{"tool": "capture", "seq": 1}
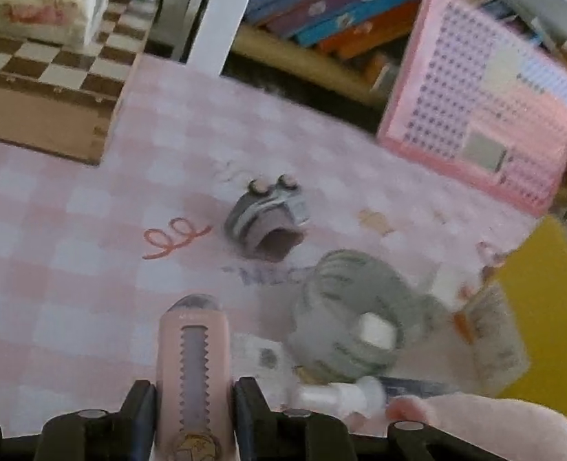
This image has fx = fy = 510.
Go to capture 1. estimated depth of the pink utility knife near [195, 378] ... 13 centimetres
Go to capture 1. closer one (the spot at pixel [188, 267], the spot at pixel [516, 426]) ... The spot at pixel [516, 426]
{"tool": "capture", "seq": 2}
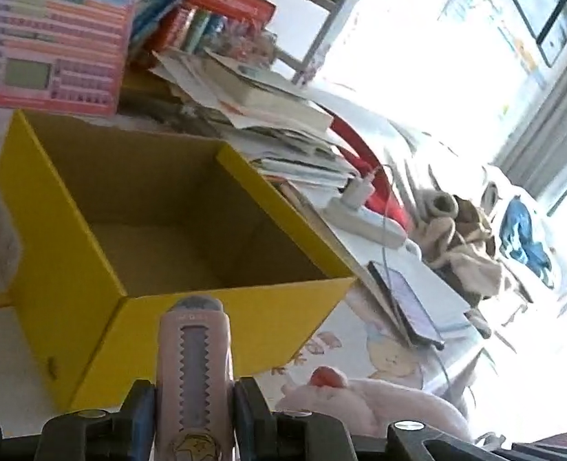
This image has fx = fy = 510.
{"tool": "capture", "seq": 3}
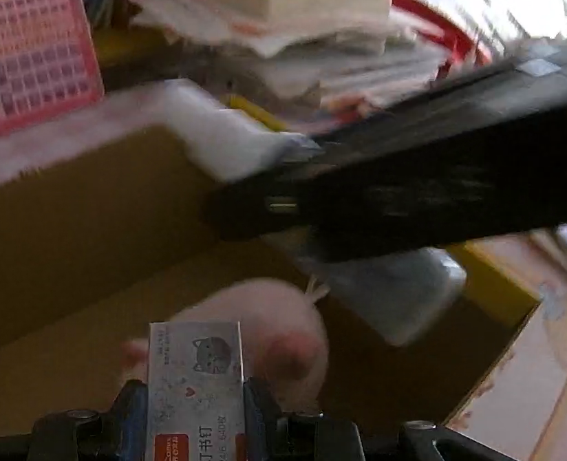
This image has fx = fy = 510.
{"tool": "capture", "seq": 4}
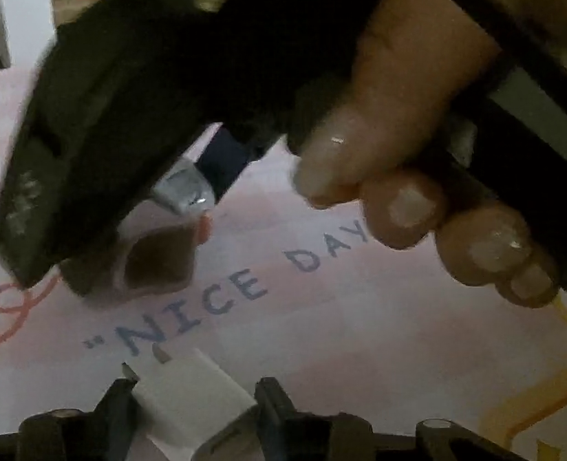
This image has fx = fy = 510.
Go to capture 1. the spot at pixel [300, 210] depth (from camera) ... 37 centimetres
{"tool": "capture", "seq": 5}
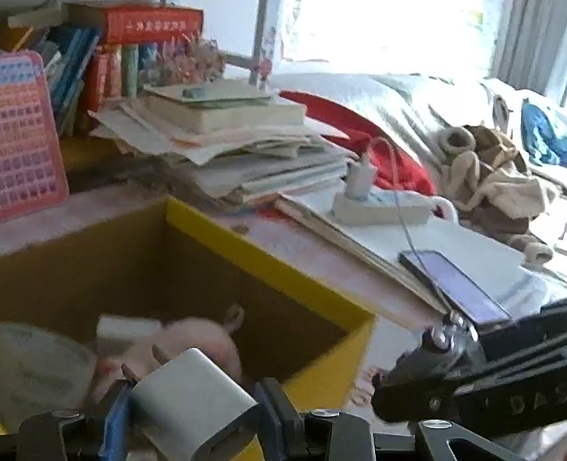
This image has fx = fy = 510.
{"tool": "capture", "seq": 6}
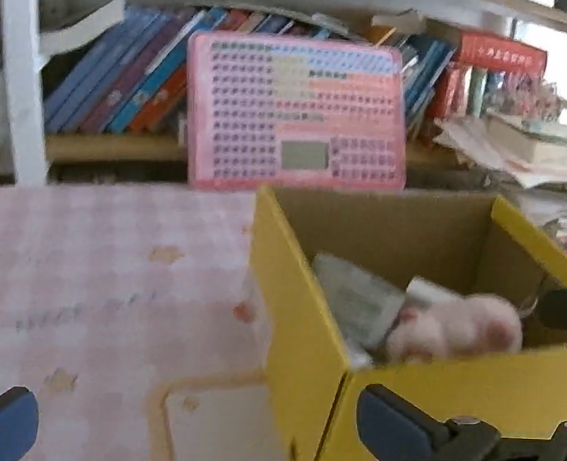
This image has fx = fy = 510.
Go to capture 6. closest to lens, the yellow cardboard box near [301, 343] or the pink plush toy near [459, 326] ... The yellow cardboard box
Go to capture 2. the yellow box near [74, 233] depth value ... 30 centimetres
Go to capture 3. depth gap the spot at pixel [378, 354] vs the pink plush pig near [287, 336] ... 7 centimetres
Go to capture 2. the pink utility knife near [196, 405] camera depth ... 12 centimetres
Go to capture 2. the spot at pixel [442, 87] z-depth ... 217 centimetres
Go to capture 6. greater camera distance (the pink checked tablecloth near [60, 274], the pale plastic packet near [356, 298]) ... The pink checked tablecloth
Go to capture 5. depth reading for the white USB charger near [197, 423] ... 12 centimetres
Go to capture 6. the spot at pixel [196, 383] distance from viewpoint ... 37 centimetres
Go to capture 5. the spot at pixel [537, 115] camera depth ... 268 centimetres
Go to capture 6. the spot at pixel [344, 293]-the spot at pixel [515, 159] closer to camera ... The spot at pixel [344, 293]
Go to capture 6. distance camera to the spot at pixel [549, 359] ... 26 centimetres
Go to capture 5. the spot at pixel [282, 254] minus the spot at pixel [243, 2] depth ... -51 centimetres
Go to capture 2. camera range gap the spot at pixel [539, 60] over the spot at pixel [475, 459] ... 273 centimetres
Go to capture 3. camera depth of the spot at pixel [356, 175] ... 9 centimetres
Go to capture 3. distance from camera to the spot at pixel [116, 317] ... 31 centimetres
